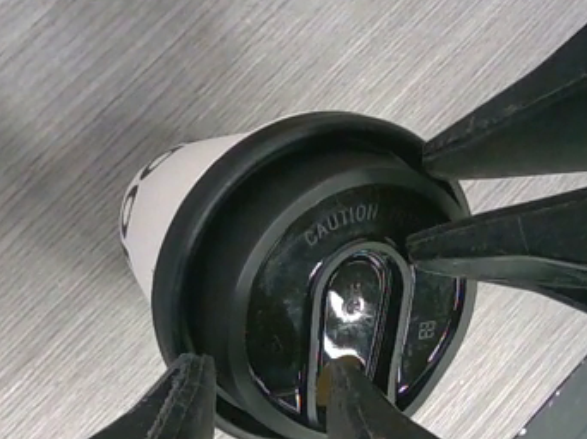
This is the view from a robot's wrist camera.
Prompt: Could you check which is nearer to the camera, the point at (562, 333) or the point at (162, 340)?
Response: the point at (162, 340)

Prompt: Could you check which is nearer to the camera, the lid seen at (265, 266) or the point at (177, 182)?
Response: the lid seen at (265, 266)

Prompt: Could you check which is nearer to the camera, the point at (539, 414) or the point at (349, 172)?
Response: the point at (349, 172)

Prompt: Could you check which is nearer to the camera, the point at (472, 348) or the point at (203, 434)?
Response: the point at (203, 434)

